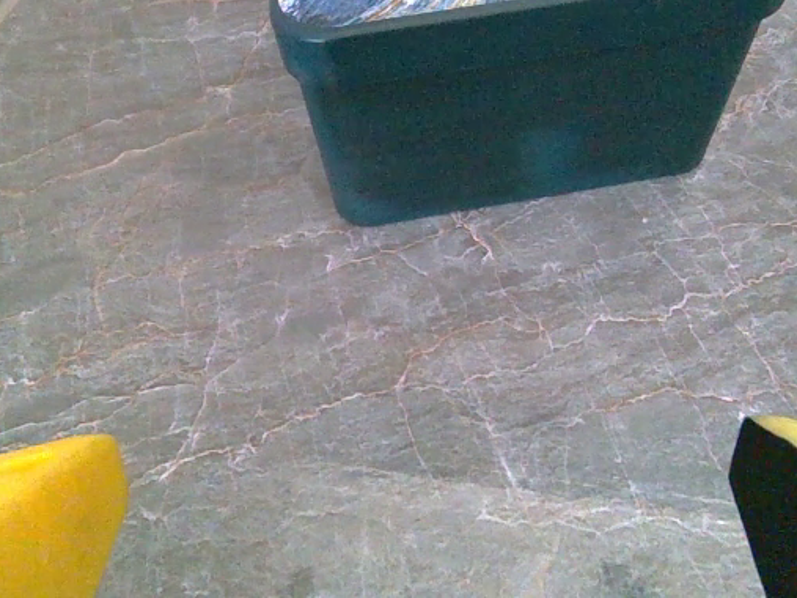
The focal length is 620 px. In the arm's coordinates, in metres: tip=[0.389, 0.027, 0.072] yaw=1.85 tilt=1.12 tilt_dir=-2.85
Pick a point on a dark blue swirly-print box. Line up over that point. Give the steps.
Dark blue swirly-print box: pixel (528, 16)
Where the gripper would land: (439, 538)
Offset right in the picture ≈ 0.023 m
Offset up in the picture ≈ 0.092 m
Picture right, in the arm's axes = (cos(yaw), sin(yaw)) = (cos(1.85), sin(1.85)) = (-0.276, 0.961)
Picture up, in the arm's axes = (-sin(yaw), cos(yaw)) = (-0.961, -0.276)
Move = offset right × picture right + offset up × picture up = 0.023 × (-0.276, 0.961) + 0.092 × (-0.961, -0.276) = (-0.095, -0.003) m
Target = tip + move = (0.389, 0.027) + (-0.095, -0.003) = (0.294, 0.024) m
Distance to move = √((-0.095)² + (-0.003)²) = 0.095 m
Lined up before the move (within 0.02 m)? 0.095 ≥ 0.02, so no
